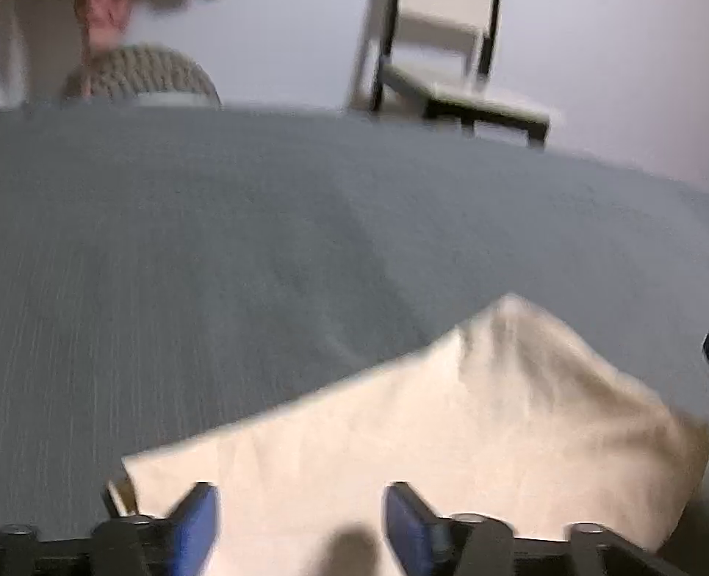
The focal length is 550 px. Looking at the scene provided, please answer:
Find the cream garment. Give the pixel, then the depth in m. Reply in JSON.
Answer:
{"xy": [450, 425], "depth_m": 0.189}

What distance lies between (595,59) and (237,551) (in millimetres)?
2041

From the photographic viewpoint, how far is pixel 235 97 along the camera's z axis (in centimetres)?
154.7

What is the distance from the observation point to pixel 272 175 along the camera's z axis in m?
0.375

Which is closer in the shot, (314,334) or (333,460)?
(333,460)

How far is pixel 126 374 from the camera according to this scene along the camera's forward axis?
189 millimetres

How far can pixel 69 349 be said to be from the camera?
0.629 feet

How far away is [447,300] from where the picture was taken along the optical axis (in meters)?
0.281

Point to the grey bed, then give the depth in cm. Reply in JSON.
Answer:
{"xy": [81, 293], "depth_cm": 22.2}

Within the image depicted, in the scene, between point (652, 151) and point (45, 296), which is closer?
point (45, 296)

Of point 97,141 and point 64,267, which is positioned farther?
point 97,141

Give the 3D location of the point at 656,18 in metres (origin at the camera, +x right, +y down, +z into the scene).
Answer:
(1.150, -1.056, 1.686)

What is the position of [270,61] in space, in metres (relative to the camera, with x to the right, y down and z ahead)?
(-0.231, -0.673, 1.519)

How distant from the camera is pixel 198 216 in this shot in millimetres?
302

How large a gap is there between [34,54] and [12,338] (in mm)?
1395

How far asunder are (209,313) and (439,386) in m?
0.101

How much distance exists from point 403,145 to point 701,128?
7.093ft

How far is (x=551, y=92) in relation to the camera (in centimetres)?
175.3

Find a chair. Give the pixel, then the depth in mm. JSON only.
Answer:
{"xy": [450, 51], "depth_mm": 1605}

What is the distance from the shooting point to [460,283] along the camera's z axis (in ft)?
0.979
